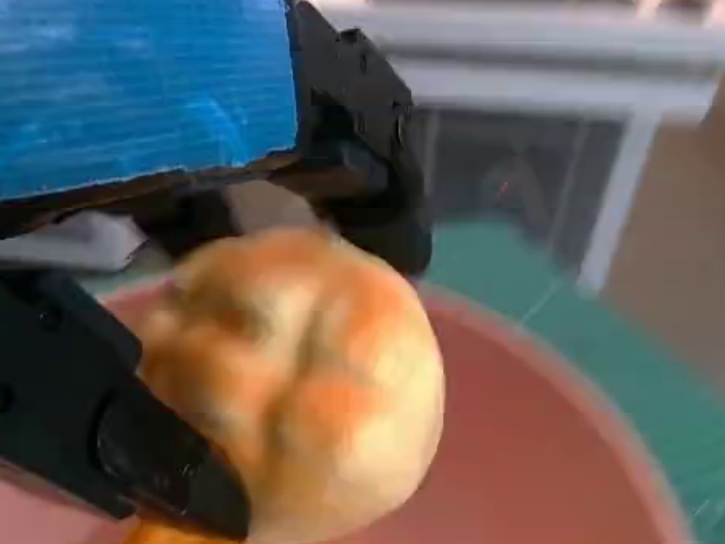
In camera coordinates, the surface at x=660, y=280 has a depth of 175.4 cm.
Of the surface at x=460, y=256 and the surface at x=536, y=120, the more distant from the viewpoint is the surface at x=536, y=120.
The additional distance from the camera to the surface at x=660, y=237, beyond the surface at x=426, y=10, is 103.8 cm.
